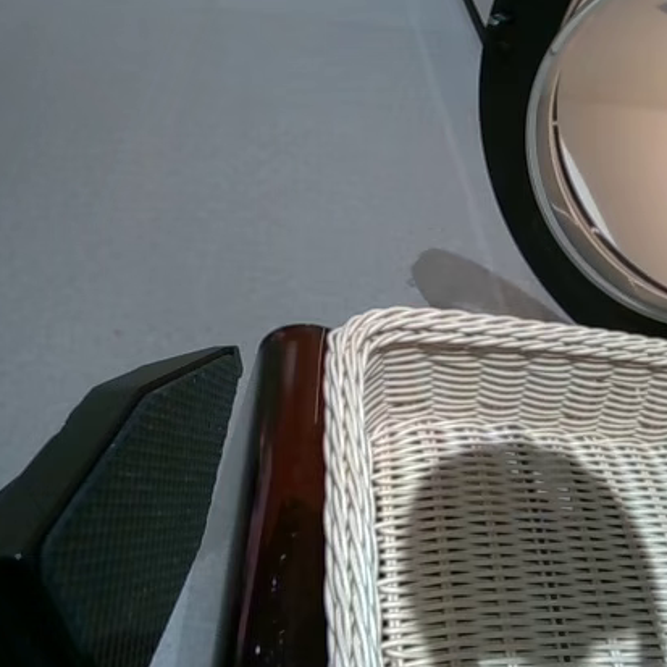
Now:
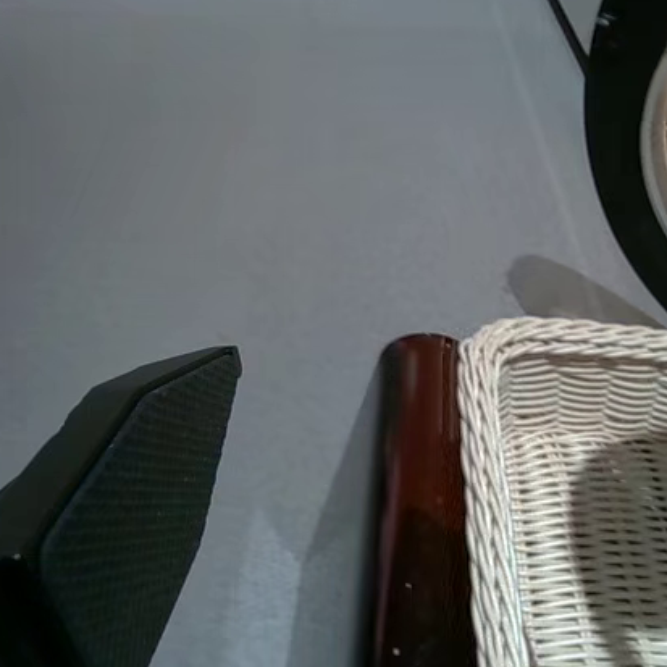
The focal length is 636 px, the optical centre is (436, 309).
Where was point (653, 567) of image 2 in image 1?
[518, 546]
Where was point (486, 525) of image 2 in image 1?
[342, 509]
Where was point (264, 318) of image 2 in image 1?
[159, 310]
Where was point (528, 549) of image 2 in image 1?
[397, 532]
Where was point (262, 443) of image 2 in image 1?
hidden
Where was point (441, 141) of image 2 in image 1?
[351, 133]
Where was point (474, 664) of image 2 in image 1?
[325, 643]
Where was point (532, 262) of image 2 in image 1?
[437, 256]
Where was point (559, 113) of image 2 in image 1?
[470, 110]
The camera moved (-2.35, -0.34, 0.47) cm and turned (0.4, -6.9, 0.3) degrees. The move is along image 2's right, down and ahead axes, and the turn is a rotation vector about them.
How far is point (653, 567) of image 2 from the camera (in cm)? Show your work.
Match in image 1: (518, 546)
Lens distortion: small
Corrected for the turn = (518, 546) rotated by (-0.4, 6.9, -0.3) degrees = (599, 556)
Disparity in x = 599 − 653 = -54 px
Pixels from centre = 599 − 436 = 163 px
Depth = (focal length × move right − pixels from centre × move ahead) / disparity = (636 × (-2.35) − 163 × 0.47) / (-54) = (-1494.6 − 76.61) / (-54) = -1571.21 / (-54) = 29.1 cm
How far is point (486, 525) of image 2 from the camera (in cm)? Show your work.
Match in image 1: (342, 509)
Lens distortion: small
Corrected for the turn = (342, 509) rotated by (-0.4, 6.9, -0.3) degrees = (420, 512)
Disparity in x = 420 − 486 = -66 px
Pixels from centre = 420 − 436 = -16 px
Depth = (focal length × move right − pixels from centre × move ahead) / disparity = (636 × (-2.35) − (-16) × 0.47) / (-66) = (-1494.6 − (-7.52)) / (-66) = -1487.08 / (-66) = 22.5 cm
